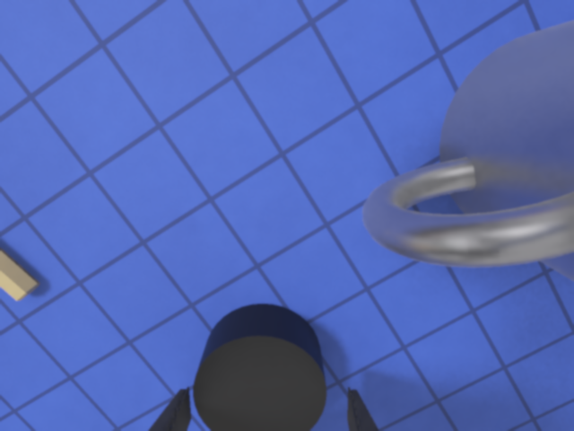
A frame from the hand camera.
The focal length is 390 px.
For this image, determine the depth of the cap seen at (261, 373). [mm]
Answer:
134 millimeters.
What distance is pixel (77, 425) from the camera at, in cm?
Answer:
16.7 centimeters.
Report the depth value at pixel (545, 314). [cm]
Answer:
15.5 centimeters.
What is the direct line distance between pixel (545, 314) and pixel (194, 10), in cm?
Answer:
17.1 centimeters.
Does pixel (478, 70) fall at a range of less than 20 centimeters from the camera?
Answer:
Yes.
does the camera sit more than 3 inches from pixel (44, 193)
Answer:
Yes.
